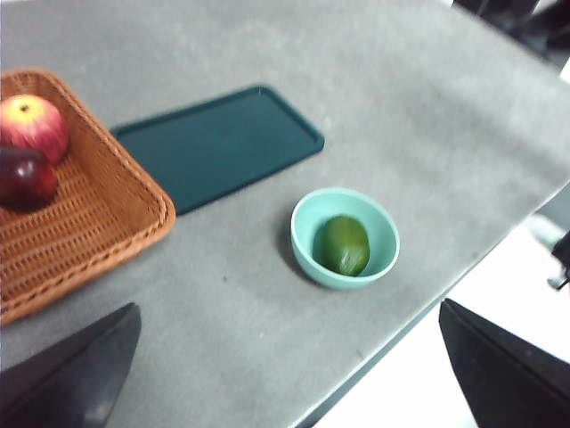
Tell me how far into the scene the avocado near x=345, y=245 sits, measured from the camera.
About 17.2 inches

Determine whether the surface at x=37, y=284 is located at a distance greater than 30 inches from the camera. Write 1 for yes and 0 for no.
0

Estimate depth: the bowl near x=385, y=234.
About 18.1 inches

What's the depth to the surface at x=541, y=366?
About 3.2 inches

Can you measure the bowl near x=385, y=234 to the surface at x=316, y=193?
About 3.6 inches

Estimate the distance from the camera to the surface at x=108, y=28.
About 26.6 inches

